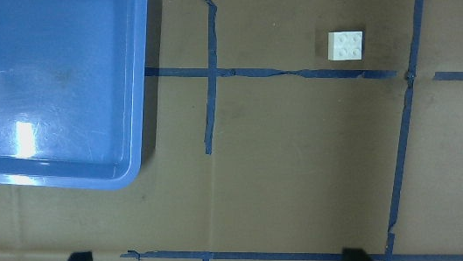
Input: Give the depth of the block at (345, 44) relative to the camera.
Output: 45.8 cm
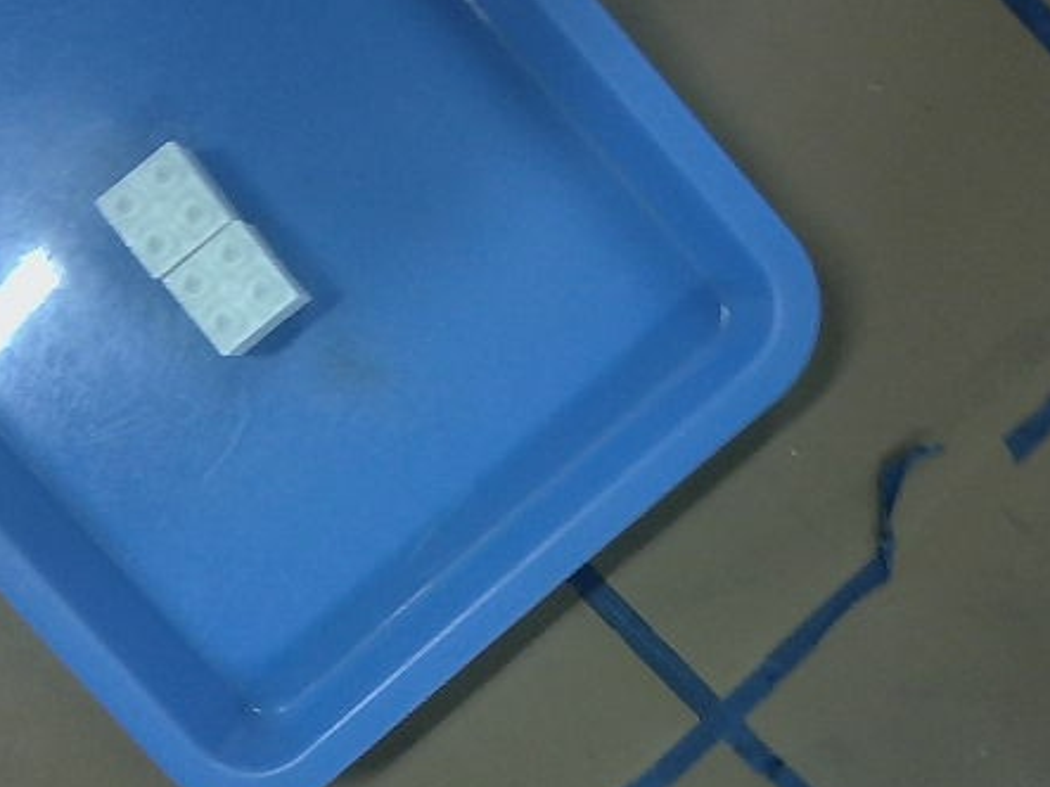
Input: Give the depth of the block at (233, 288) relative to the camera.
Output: 35.6 cm
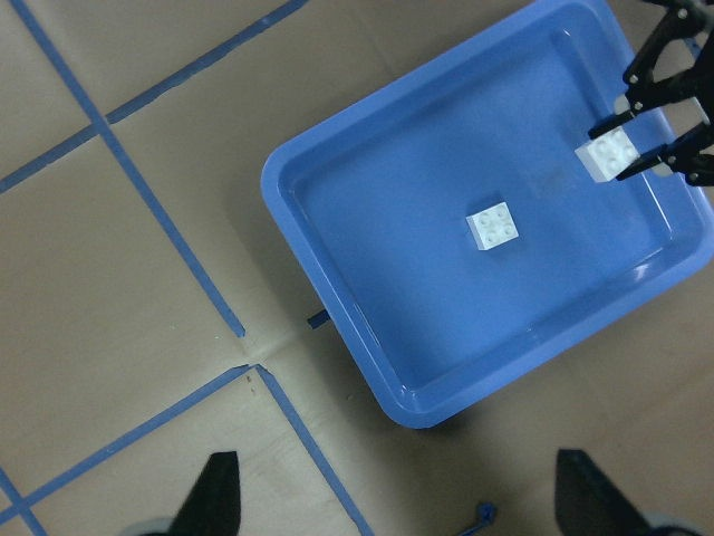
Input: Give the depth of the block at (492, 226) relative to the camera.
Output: 44.5 cm
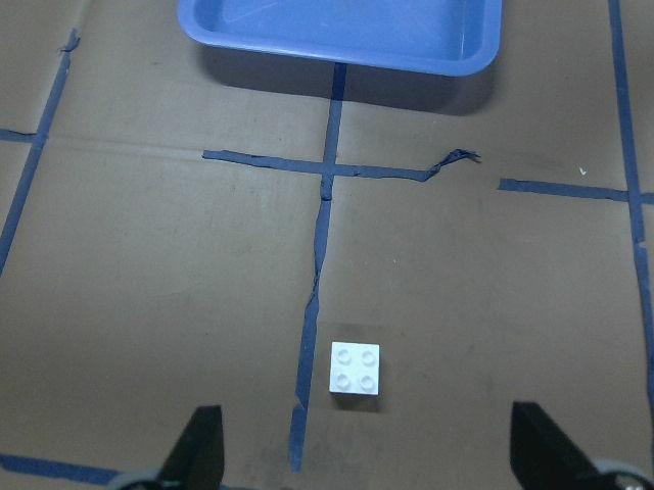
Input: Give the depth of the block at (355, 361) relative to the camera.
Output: 30.9 cm
